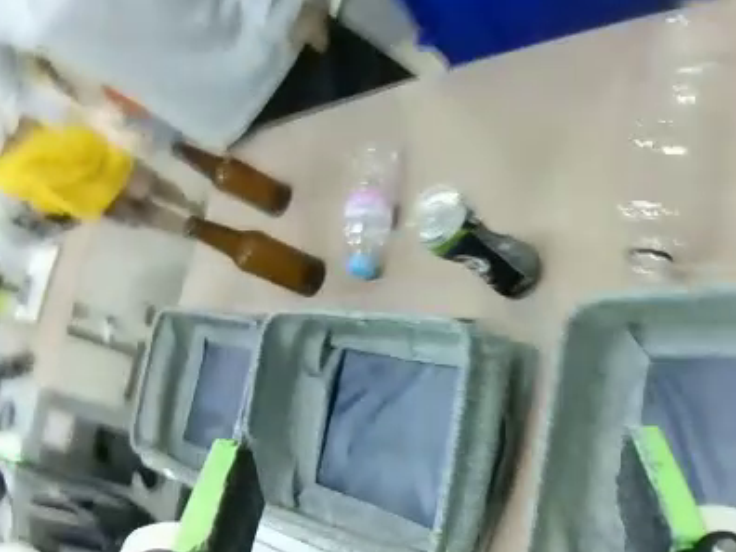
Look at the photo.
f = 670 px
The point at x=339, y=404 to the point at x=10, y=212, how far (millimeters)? Estimated: 5752 mm.
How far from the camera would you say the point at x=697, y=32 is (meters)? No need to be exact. Looks like 0.57 m.
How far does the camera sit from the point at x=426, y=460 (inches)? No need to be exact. 25 in, roughly.
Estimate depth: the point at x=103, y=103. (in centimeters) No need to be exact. The point at x=103, y=103 sits about 115 cm away.
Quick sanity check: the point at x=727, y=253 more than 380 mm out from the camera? Yes.
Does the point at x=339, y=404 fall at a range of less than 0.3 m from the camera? No.
